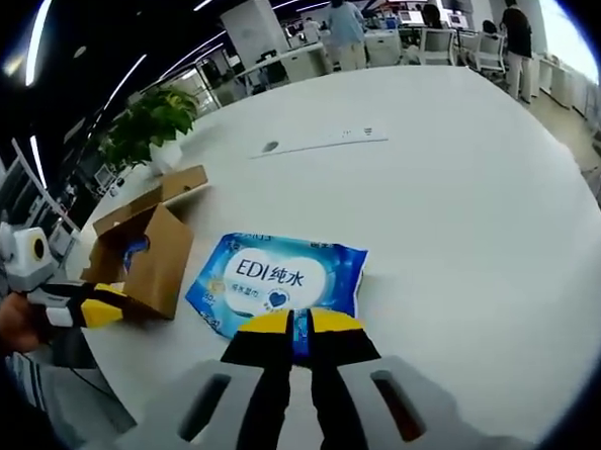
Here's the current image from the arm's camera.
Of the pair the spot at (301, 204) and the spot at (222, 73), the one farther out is the spot at (222, 73).
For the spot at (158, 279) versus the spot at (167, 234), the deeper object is the spot at (167, 234).
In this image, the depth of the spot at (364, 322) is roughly eighteen centimetres.
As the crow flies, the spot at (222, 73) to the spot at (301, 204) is five hundred seventy-eight centimetres.
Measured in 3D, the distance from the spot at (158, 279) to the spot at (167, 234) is seven centimetres.
